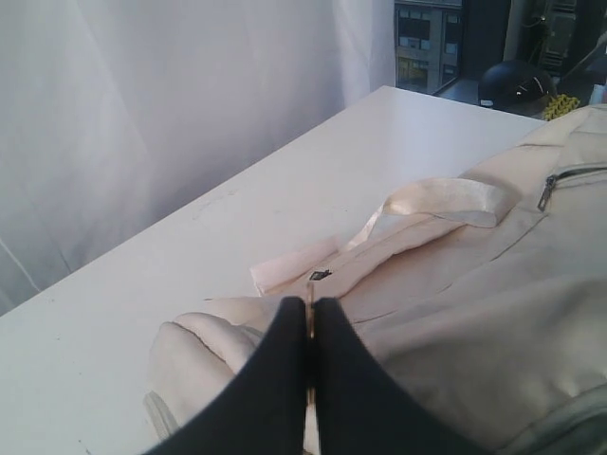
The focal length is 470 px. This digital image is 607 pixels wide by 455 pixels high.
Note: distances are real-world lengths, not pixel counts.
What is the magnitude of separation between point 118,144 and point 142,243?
0.448ft

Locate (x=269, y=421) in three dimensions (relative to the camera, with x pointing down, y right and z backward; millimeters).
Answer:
(30, -5, -66)

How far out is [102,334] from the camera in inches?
19.80

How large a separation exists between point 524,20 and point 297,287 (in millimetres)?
2081

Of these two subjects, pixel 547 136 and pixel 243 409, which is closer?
pixel 243 409

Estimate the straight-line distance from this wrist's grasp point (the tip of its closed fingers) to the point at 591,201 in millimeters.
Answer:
326

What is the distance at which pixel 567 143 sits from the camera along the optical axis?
0.378 m

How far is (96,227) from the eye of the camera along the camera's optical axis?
0.644 meters

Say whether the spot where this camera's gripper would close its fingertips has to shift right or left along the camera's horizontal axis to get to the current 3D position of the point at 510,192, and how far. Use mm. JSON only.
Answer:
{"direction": "right", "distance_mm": 189}

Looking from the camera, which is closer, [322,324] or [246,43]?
[322,324]

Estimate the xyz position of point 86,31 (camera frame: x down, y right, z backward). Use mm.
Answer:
(-204, -250, -549)

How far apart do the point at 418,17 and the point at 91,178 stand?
6.619 feet

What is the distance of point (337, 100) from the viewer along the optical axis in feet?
3.087

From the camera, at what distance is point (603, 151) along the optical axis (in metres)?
0.350

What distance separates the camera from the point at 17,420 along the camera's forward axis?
0.426 m

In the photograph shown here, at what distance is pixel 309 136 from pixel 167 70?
0.279 m

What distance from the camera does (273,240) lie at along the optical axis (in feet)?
1.943

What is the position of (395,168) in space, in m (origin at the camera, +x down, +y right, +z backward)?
(-0.057, 0.137, -0.687)

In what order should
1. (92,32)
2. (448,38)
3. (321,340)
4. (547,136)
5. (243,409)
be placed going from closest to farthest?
(243,409)
(321,340)
(547,136)
(92,32)
(448,38)

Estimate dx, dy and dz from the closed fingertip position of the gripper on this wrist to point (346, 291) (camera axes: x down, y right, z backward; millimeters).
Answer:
(46, 40, -310)

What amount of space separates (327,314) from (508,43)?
7.531 ft

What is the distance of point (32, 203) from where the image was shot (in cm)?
57.5

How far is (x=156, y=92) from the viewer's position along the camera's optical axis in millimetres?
644

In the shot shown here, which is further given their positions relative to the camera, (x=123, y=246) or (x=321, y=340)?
(x=123, y=246)

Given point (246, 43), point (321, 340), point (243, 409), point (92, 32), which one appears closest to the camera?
point (243, 409)

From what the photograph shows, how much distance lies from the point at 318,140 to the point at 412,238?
1.272 feet

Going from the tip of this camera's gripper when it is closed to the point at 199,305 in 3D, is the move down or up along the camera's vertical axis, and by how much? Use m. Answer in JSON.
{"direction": "down", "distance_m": 0.077}
